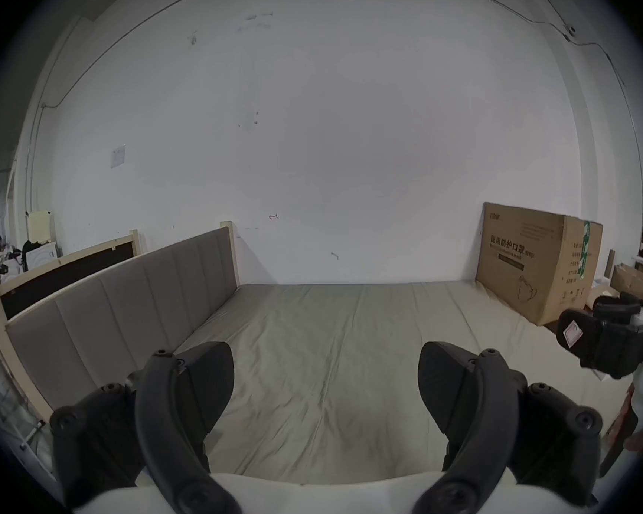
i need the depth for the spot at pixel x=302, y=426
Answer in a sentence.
The camera is 37.7 centimeters from the spot at pixel x=302, y=426.
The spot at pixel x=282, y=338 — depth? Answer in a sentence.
The spot at pixel x=282, y=338 sits about 71.4 centimeters away.
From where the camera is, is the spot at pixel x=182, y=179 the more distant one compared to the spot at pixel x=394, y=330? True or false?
true
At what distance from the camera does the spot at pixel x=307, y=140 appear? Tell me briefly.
Maybe 99.1 centimeters.
